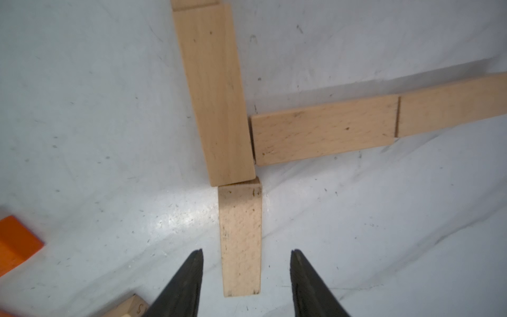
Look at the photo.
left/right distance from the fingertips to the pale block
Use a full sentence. The arm's lateral step to align the jaws with the pale block is 0.6 cm left.
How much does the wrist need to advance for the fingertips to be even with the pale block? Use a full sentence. Along the tool axis, the pale block sits beyond the tool tip by 2.3 cm.
